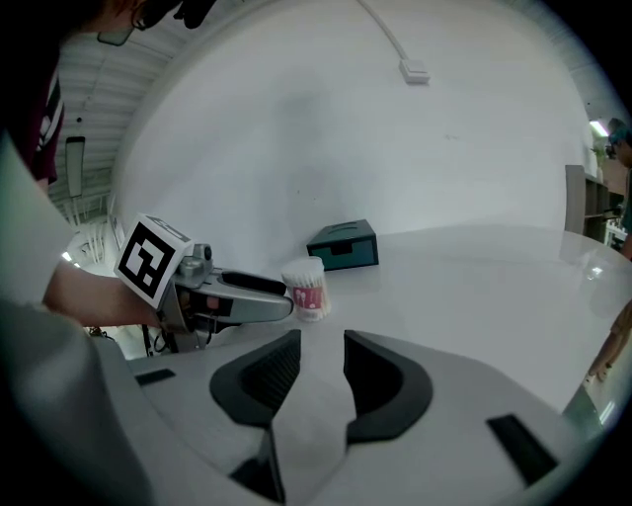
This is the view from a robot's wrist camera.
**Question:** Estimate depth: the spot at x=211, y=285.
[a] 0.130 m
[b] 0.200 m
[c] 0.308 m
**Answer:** a

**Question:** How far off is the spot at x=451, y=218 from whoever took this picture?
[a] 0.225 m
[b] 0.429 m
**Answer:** b

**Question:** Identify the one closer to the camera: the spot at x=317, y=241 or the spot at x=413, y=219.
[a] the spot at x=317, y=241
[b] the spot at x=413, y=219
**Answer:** a

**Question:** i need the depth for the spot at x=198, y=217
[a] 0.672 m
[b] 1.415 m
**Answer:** a

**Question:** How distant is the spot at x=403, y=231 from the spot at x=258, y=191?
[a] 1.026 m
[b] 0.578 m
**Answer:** b

